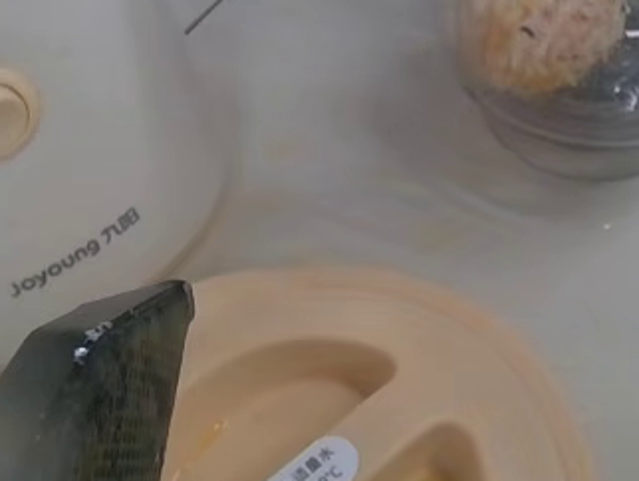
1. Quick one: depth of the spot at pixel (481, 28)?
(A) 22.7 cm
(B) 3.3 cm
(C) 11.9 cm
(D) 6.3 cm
A
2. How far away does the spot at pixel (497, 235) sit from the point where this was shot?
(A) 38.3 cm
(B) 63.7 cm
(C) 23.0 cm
C
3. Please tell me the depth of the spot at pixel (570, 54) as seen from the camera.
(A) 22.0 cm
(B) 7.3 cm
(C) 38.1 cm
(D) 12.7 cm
A
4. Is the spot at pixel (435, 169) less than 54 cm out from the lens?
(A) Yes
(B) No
A
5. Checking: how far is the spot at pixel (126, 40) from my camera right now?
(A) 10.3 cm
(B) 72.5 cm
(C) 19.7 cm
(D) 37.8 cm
C
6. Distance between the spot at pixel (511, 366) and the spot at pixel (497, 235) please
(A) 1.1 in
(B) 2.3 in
B
